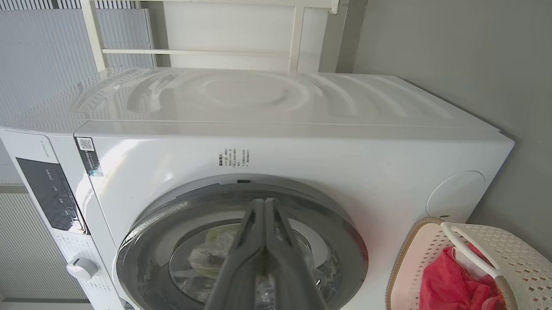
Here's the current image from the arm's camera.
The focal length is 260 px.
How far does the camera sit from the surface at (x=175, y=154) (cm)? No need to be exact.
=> Roughly 36 cm.
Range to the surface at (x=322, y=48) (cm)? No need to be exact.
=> Roughly 113 cm.
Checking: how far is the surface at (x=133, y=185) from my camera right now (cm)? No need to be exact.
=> Roughly 37 cm.
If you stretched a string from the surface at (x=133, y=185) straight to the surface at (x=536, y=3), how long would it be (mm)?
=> Roughly 661 mm.
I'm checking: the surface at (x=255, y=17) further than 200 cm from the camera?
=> No.
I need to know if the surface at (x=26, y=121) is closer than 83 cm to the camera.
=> Yes.
